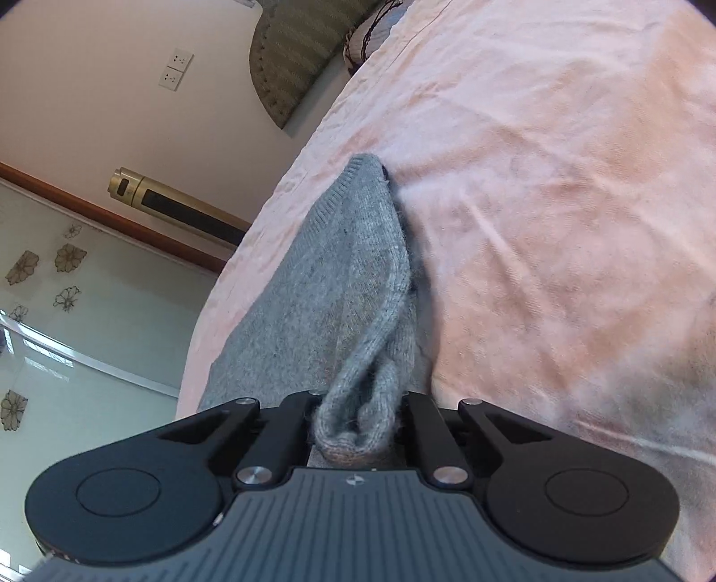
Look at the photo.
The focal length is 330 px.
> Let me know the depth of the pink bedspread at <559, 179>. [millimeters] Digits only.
107
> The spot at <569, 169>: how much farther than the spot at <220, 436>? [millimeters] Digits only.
35
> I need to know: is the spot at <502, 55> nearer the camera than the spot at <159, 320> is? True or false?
true
